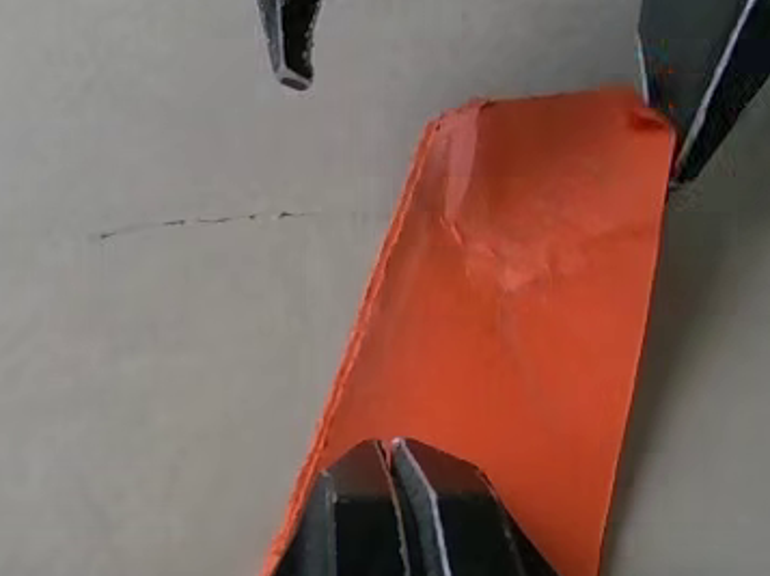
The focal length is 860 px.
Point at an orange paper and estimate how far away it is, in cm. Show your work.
Pixel: (499, 333)
Opposite edges: (356, 321), (634, 374)
Apparent span = √((634 - 356)² + (374 - 321)²) = 283 px
True span ≈ 3.6 cm
Distance = focal length · true span / apparent span = 860 · 3.6 / 283 = 10.9 cm
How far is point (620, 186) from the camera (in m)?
0.118
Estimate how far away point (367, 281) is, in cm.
11.9
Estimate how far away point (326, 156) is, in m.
0.132
